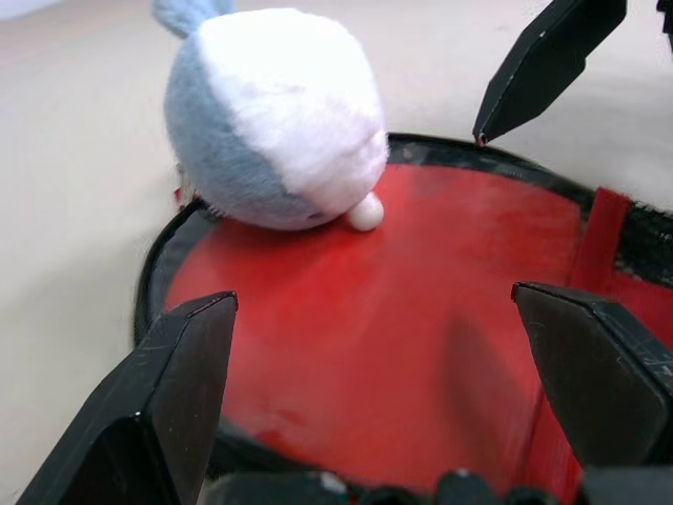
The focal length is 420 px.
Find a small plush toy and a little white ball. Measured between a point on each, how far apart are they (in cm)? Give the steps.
Small plush toy: at (274, 115), depth ≈ 12.5 cm
Little white ball: at (365, 216), depth ≈ 16.9 cm
Gap in the image plane ≈ 4.0 cm
Depth gap = 16.9 − 12.5 = 4.4 cm
Distance = √(gap in the image plane² + depth gap²) = √(4.0² + 4.4²) = 5.9 cm
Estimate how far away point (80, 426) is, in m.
0.06
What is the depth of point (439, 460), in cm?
10.1
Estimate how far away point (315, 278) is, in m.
0.15
